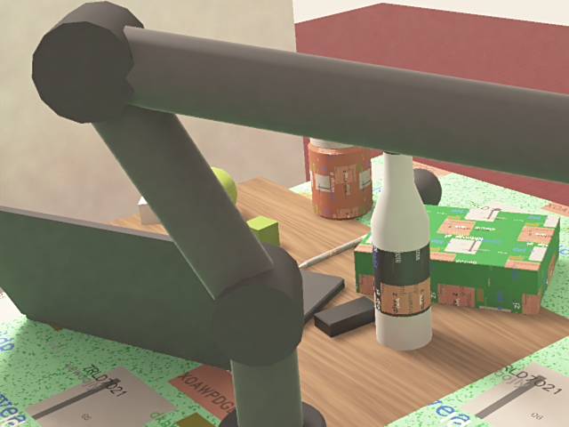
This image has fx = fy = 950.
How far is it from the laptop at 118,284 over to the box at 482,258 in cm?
40.5 cm
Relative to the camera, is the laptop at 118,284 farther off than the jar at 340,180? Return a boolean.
false
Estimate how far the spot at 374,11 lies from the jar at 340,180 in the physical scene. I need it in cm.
587.4 cm
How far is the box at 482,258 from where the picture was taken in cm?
106.2 cm
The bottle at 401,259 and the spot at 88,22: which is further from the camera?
the bottle at 401,259
